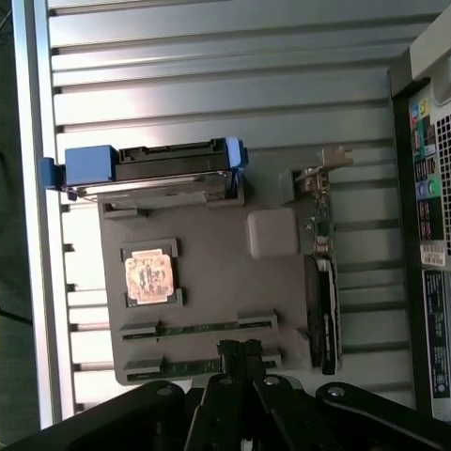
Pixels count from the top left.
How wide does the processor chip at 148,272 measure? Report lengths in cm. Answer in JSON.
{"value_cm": 4.4}
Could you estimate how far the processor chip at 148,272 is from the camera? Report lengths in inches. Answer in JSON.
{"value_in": 13.5}
